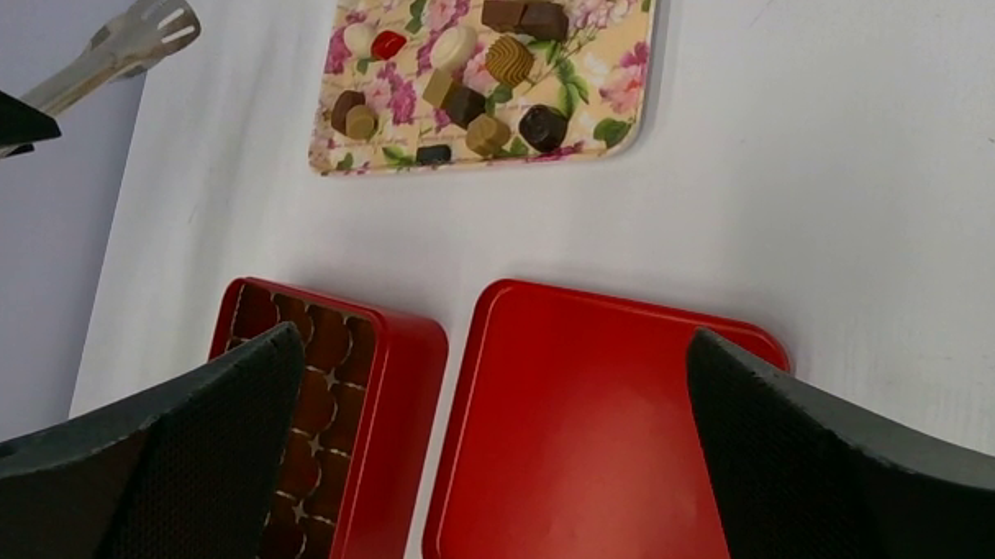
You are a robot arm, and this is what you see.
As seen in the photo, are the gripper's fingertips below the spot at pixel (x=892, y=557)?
No.
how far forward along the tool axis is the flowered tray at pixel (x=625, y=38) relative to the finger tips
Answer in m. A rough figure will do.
The flowered tray at pixel (x=625, y=38): 0.26 m.
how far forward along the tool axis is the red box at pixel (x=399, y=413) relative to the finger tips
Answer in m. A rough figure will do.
The red box at pixel (x=399, y=413): 0.10 m.
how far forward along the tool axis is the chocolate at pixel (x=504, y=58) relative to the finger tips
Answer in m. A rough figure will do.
The chocolate at pixel (x=504, y=58): 0.28 m.
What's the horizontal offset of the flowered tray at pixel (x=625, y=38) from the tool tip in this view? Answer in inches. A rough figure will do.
Around 3 in to the right.
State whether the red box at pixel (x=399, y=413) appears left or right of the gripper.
Should be left.
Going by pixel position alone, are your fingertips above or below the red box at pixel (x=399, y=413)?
The fingertips appear above the red box at pixel (x=399, y=413) in the image.
